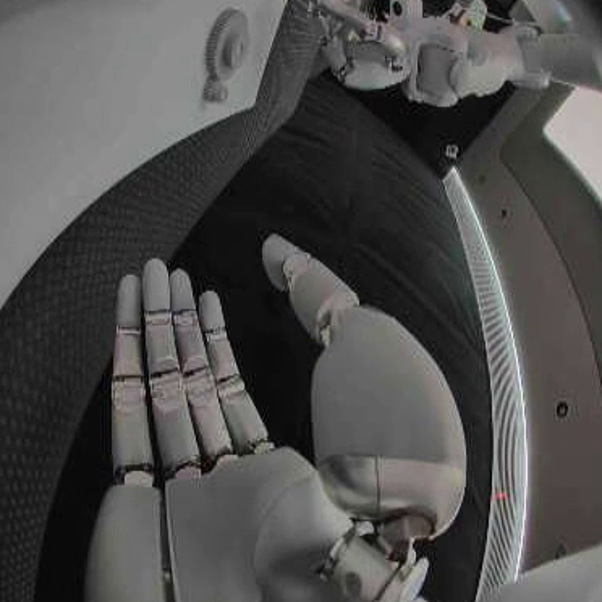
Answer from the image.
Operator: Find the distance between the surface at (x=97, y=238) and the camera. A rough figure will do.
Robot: About 12 cm
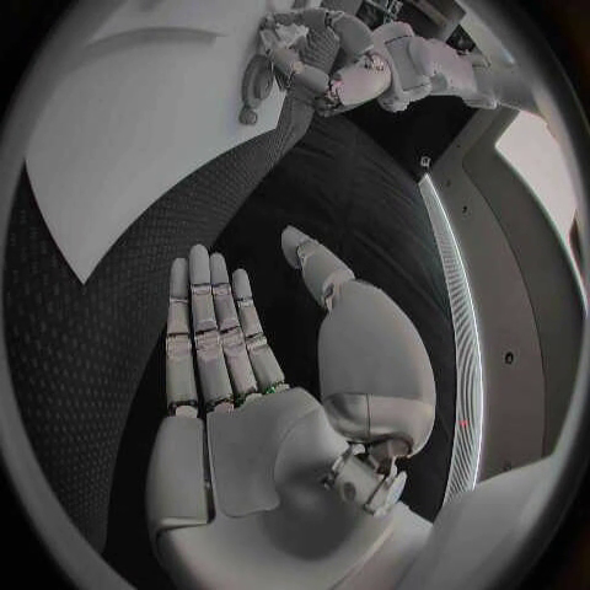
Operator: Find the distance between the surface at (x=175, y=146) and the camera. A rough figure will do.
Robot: About 10 cm
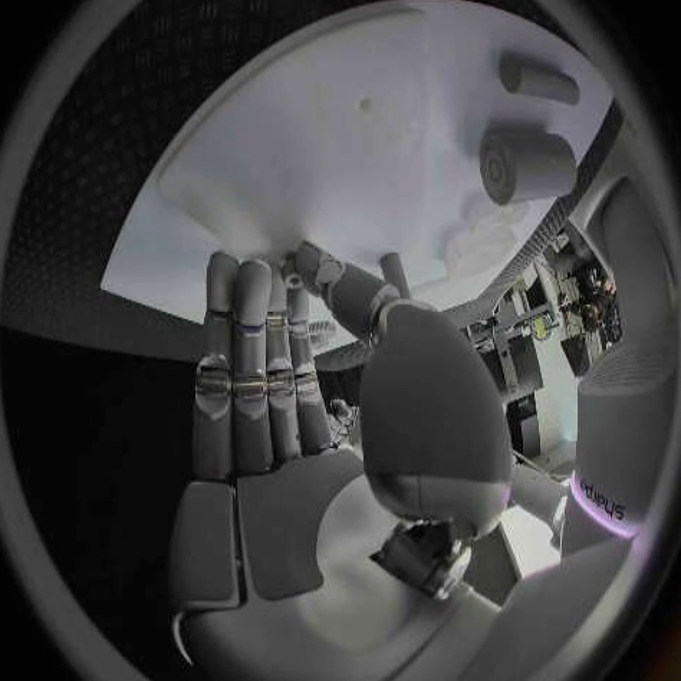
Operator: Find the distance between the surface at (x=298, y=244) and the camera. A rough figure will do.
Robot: About 11 cm
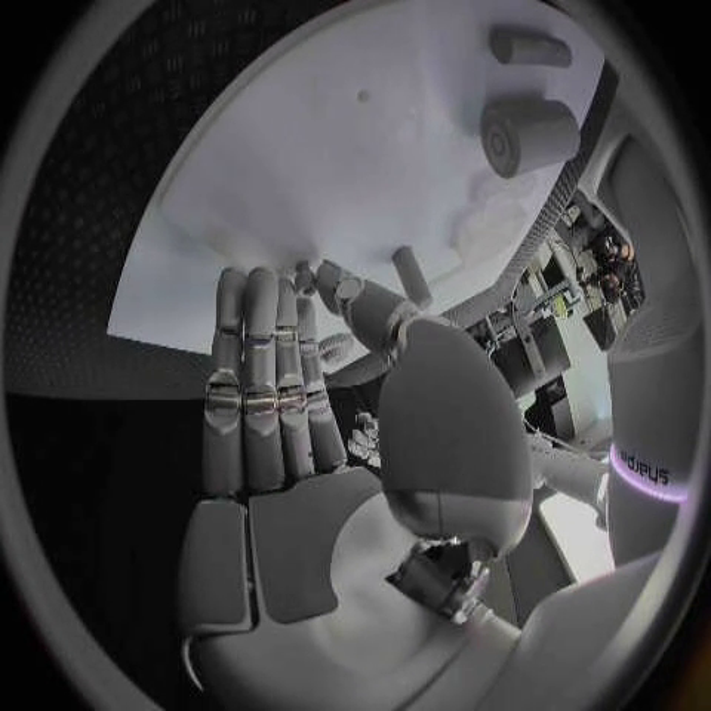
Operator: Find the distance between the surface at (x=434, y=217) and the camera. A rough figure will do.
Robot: About 12 cm
